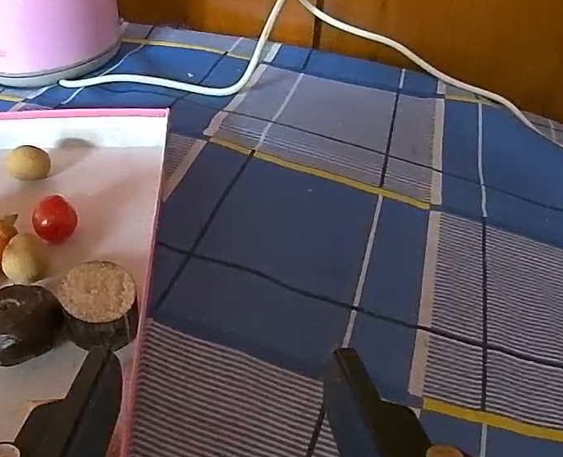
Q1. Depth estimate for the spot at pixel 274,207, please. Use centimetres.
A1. The spot at pixel 274,207 sits about 31.4 centimetres away.

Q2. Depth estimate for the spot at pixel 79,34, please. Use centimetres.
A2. The spot at pixel 79,34 sits about 40.0 centimetres away.

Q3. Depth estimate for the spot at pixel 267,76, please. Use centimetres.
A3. The spot at pixel 267,76 sits about 45.1 centimetres away.

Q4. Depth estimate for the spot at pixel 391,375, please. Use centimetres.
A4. The spot at pixel 391,375 sits about 23.3 centimetres away.

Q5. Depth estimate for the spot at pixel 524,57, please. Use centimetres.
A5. The spot at pixel 524,57 sits about 46.4 centimetres away.

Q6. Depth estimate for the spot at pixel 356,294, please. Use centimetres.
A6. The spot at pixel 356,294 sits about 27.0 centimetres away.

